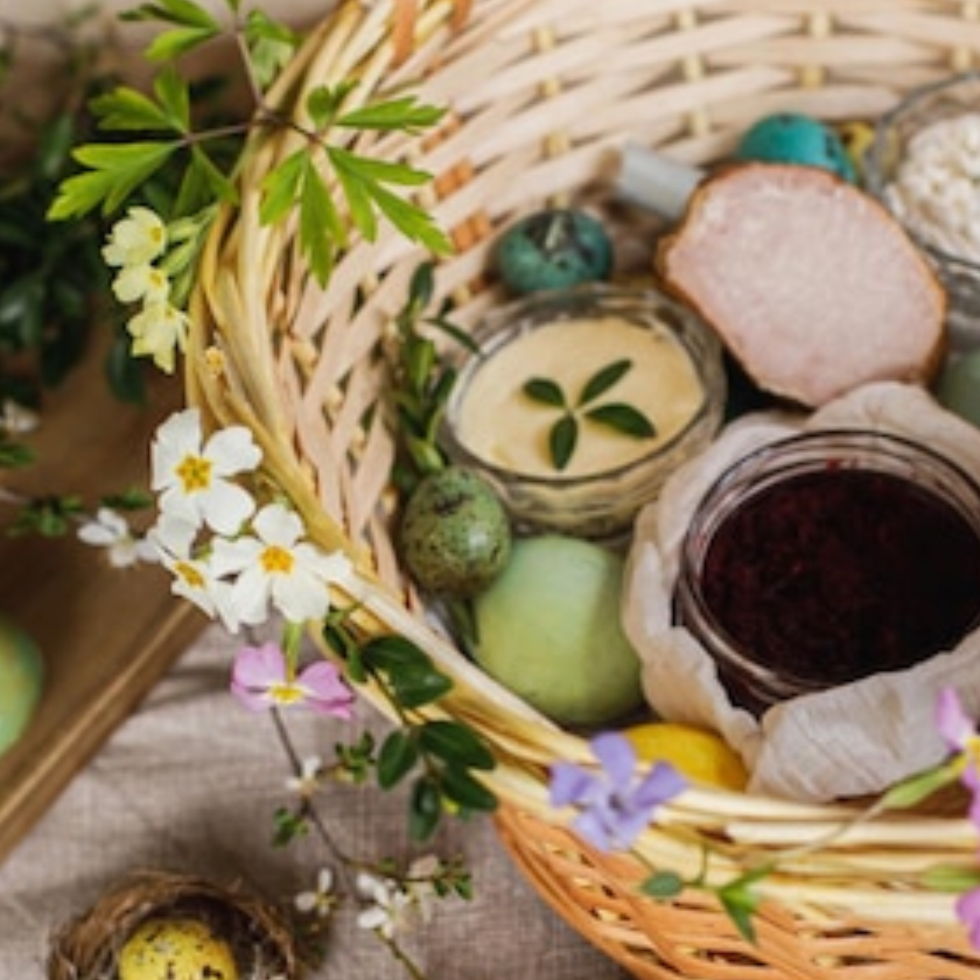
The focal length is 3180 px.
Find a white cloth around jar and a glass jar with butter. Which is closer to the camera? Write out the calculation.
White cloth around jar: at (859, 708), depth ≈ 68.5 cm
Glass jar with butter: at (586, 404), depth ≈ 76.6 cm
Depths: 68.5 < 76.6
Closer to the camera: white cloth around jar
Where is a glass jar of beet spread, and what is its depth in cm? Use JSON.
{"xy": [834, 565], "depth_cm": 73.1}
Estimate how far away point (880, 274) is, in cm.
76.2
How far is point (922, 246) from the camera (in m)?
0.79
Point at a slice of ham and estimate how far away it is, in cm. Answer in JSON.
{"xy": [806, 281], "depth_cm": 76.5}
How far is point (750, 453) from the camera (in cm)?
74.0
